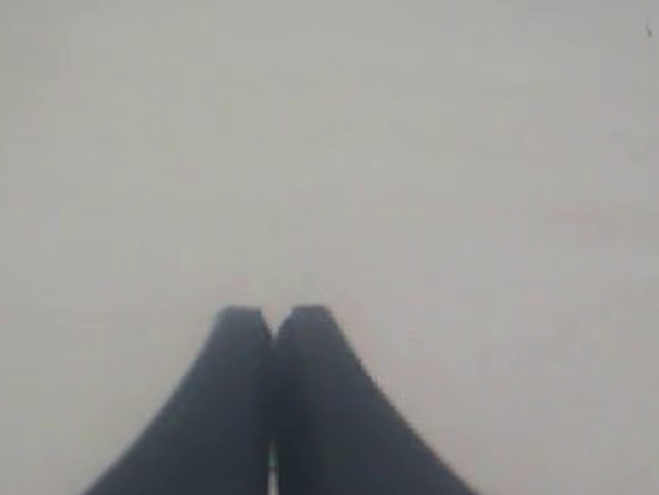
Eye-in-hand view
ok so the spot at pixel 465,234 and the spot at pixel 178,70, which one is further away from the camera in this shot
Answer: The spot at pixel 178,70
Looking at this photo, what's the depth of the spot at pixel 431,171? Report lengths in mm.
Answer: 480 millimetres
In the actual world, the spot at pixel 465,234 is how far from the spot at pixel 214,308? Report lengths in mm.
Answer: 112 millimetres
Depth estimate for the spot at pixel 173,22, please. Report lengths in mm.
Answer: 570 millimetres
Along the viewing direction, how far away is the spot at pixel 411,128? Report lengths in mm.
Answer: 505 millimetres
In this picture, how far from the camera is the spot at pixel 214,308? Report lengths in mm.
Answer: 402 millimetres
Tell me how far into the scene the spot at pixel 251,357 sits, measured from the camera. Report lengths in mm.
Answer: 106 millimetres
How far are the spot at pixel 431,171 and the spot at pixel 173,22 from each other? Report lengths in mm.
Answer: 182 millimetres
